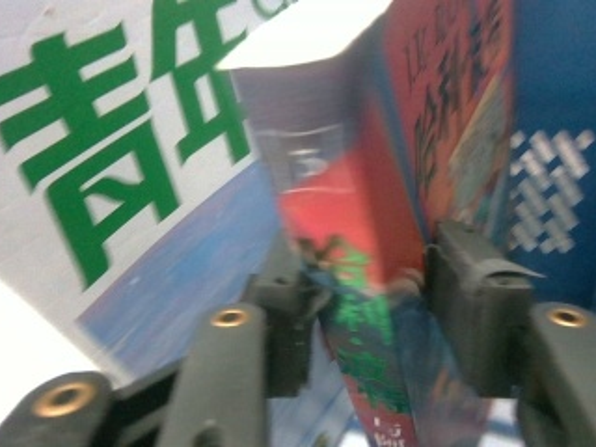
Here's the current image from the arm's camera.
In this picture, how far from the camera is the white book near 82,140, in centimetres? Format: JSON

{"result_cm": 10.6}

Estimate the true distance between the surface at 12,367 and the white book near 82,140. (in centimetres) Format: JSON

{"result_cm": 38.1}

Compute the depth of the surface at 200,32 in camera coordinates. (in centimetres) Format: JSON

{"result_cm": 12.5}

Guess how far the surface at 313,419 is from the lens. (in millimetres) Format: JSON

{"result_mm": 220}

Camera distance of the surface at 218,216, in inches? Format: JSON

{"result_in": 5.7}

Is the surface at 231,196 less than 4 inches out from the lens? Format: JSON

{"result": false}

